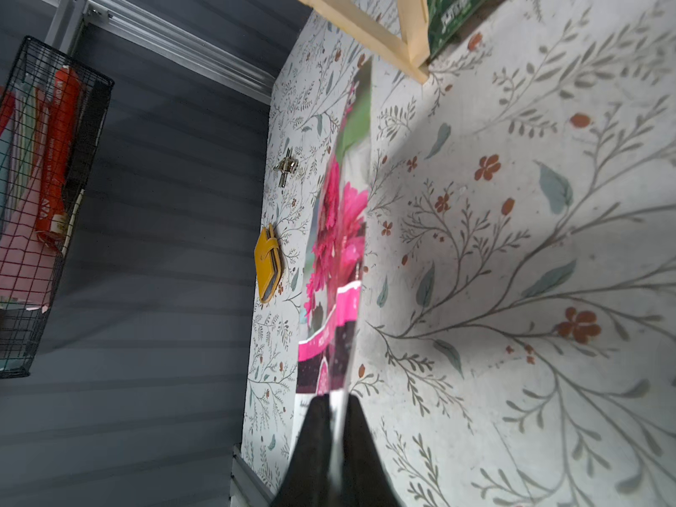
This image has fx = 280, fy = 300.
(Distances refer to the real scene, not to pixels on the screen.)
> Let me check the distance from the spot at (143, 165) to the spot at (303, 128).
317 millimeters
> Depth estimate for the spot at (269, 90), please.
709 millimeters
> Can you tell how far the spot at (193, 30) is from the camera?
600 millimeters
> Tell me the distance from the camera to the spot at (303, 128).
480 millimeters
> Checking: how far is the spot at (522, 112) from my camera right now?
169 millimeters
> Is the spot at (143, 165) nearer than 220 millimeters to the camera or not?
No
